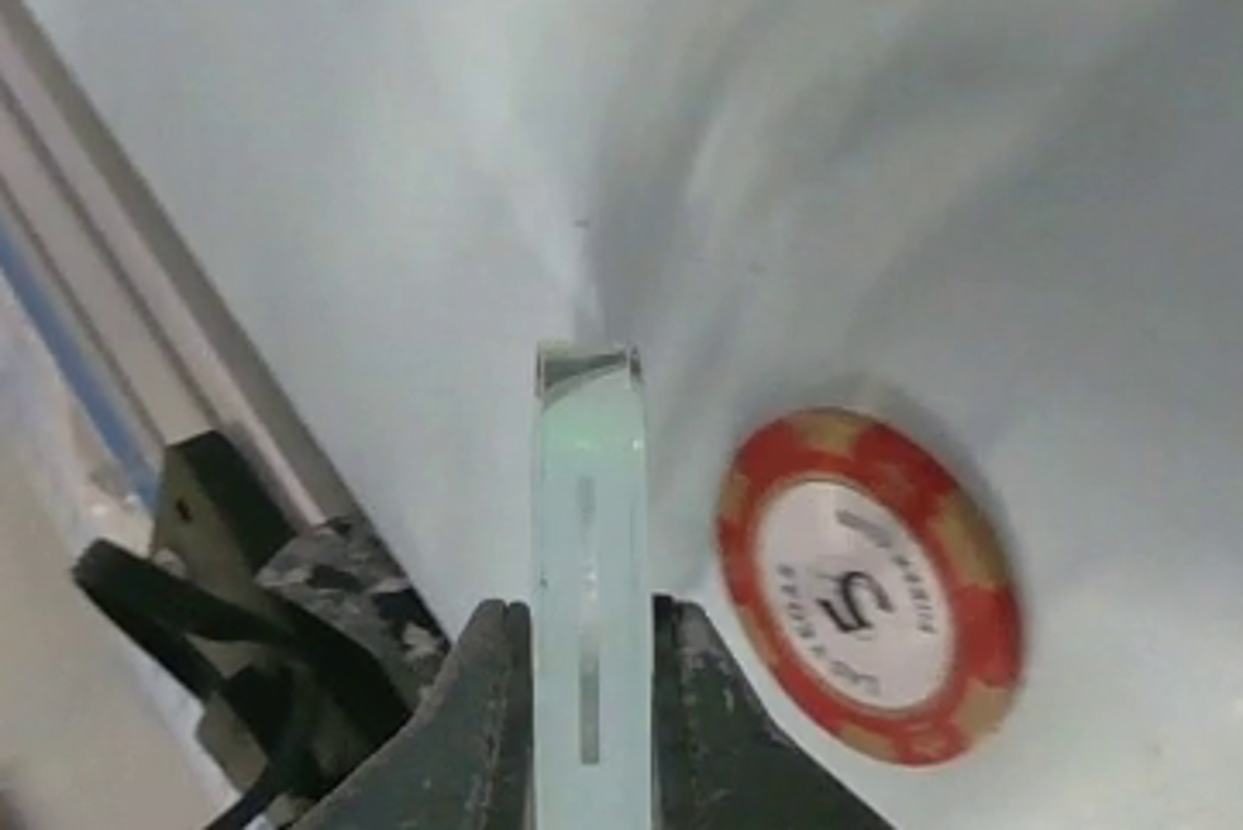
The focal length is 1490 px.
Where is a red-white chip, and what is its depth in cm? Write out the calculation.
Position in the image: (865, 563)
Endpoints: (789, 419), (956, 755)
Size in pixels = √((956 − 789)² + (755 − 419)²) = 375 px
True size ≈ 3.9 cm
Depth = focal length × true size ÷ size in pixels = 1490 × 3.9 ÷ 375 = 15.5 cm
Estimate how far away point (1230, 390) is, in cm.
11.6
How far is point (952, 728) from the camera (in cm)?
15.3
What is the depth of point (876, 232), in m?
0.14
